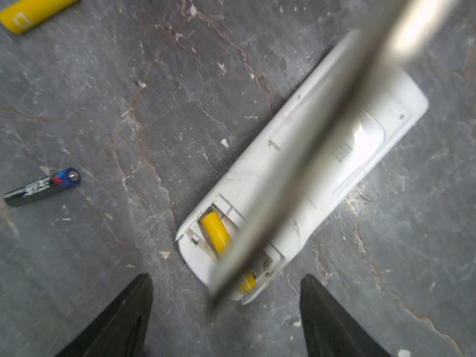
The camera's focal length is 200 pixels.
**Reading the image line by line, starting at the top like a page of text, which of the blue-ended battery seen at (51, 185) or the yellow battery seen at (21, 16) comes earlier?**
The yellow battery.

**Because of the yellow battery seen at (21, 16), which side of the frame is the risky lane, right or left?**
Left.

**Which of the blue-ended battery seen at (51, 185) or the yellow battery seen at (21, 16) has the larger y coordinate if y increases downward in the image?**
The blue-ended battery.

